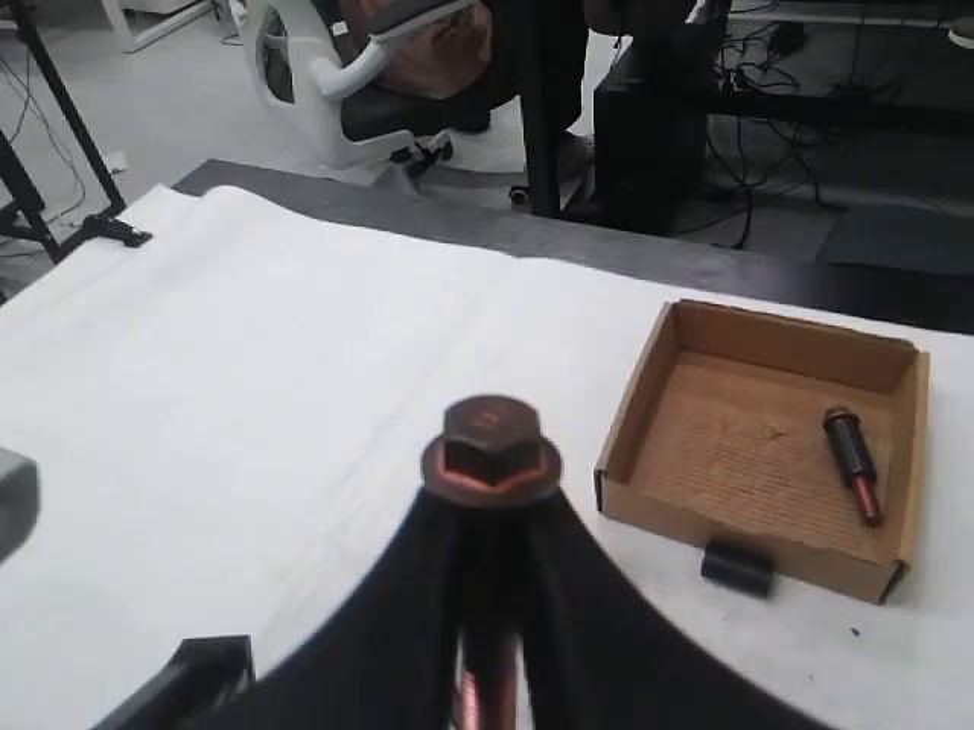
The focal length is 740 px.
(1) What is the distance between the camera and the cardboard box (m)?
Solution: 0.485 metres
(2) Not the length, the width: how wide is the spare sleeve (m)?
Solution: 0.020 metres
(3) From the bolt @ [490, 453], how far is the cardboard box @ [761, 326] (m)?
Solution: 0.422 metres
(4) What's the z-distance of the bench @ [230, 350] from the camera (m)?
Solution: 0.575 metres
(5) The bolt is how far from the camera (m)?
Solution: 0.101 metres
